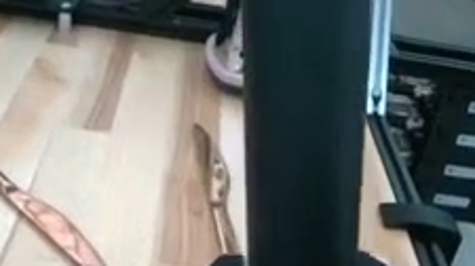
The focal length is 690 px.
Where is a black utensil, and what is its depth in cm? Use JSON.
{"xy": [311, 98], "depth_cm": 8.0}
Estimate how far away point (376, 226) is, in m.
0.518
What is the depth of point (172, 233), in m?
0.467
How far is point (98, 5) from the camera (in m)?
0.738
